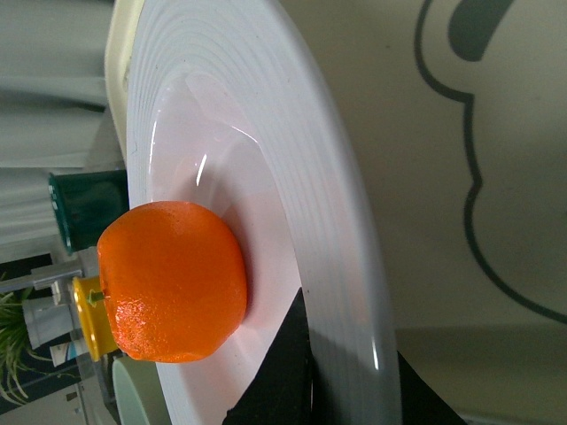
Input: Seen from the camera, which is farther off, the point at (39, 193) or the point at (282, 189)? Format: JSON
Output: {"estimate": "point at (39, 193)"}
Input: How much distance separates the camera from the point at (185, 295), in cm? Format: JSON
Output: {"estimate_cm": 14.3}
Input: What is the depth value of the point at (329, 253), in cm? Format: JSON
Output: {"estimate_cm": 6.4}
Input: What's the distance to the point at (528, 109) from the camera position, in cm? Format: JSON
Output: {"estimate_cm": 7.4}
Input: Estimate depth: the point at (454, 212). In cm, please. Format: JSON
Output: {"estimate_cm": 9.5}
